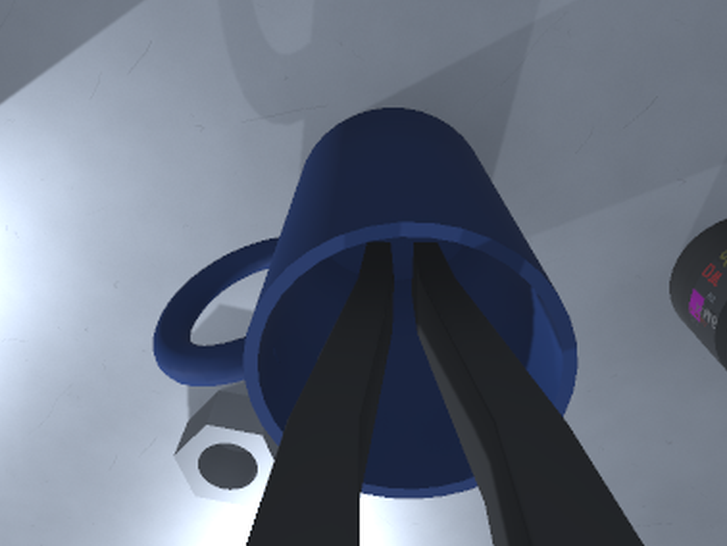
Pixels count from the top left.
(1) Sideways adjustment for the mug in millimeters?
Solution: left: 13
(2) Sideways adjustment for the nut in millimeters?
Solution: left: 68
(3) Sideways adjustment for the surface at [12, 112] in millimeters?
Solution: left: 135
